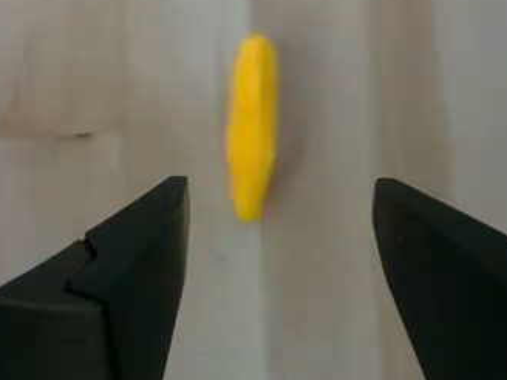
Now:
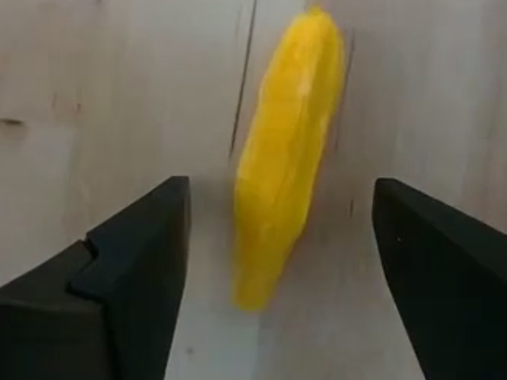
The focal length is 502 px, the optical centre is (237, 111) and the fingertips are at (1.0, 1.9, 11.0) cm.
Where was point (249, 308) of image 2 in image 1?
[249, 219]
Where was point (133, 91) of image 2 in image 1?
[153, 107]
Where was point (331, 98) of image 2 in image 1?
[273, 86]
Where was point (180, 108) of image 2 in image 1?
[182, 113]
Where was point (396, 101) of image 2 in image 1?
[316, 82]
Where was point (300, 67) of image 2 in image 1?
[252, 71]
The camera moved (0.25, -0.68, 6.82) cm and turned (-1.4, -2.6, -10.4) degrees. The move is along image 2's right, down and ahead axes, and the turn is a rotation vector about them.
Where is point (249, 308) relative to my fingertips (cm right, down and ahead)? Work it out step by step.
In image 1: (249, 219)
Lens distortion: small
With the camera's turn undone = (249, 219) rotated by (1.4, 2.6, 10.4) degrees = (253, 209)
Disparity in y = 209 - 308 = -99 px
Pixels from centre = 209 - 111 = 98 px
Depth = (focal length · move down - pixels from centre · move ahead) / disparity = (502 · (-0.68) - 98 · 6.82) / (-99) = (-341.36 - 668.36) / (-99) = -1009.72 / (-99) = 10.2 cm
Right of the camera = (x - centre x) · depth / focal length = (249 - 237) · 10.2 / 502 = 0.2 cm
Down from the camera = (y - centre y) · depth / focal length = (308 - 111) · 10.2 / 502 = 4.0 cm
Offset = (right, down, depth) - fingertips = (0.2, 4.0, 10.2) - (1.0, 1.9, 11.0) = (-0.8, 2.1, -0.8) cm
Between the fingers? maybe
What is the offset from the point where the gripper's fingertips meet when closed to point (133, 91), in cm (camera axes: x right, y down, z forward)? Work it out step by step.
In image 1: (153, 107)
Lens distortion: small
With the camera's turn undone = (153, 107) rotated by (1.4, 2.6, 10.4) degrees = (179, 82)
Disparity in x = 179 - 133 = 46 px
Pixels from centre = 179 - 237 = -58 px
Depth = (focal length · move right - pixels from centre · move ahead) / disparity = (502 · 0.25 - (-58) · 6.82) / 46 = (125.5 - (-395.56)) / 46 = 521.06 / 46 = 11.3 cm
Right of the camera = (x - centre x) · depth / focal length = (133 - 237) · 11.3 / 502 = -2.3 cm
Down from the camera = (y - centre y) · depth / focal length = (91 - 111) · 11.3 / 502 = -0.5 cm
Offset = (right, down, depth) - fingertips = (-2.3, -0.5, 11.3) - (1.0, 1.9, 11.0) = (-3.3, -2.4, 0.3) cm
Between the fingers? no
